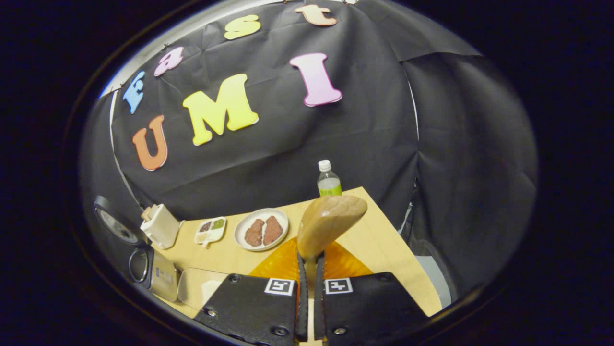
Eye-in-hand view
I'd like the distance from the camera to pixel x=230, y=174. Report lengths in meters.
Approximately 0.667 m.

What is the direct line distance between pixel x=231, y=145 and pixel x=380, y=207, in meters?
Roughly 0.886 m in a straight line.

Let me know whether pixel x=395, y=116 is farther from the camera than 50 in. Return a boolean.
False

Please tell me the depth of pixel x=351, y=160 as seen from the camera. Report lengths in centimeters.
69.9 cm from the camera.

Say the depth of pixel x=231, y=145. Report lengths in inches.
About 24.5 in.

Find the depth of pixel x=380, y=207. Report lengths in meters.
0.829 m or so.

